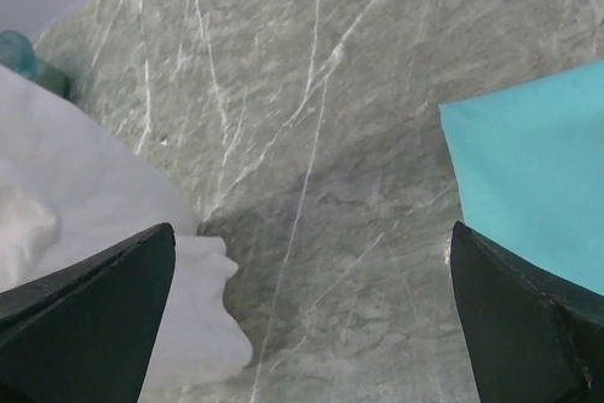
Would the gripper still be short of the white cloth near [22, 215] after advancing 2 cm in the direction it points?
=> yep
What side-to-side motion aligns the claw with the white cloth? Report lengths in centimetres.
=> left 14.0 cm
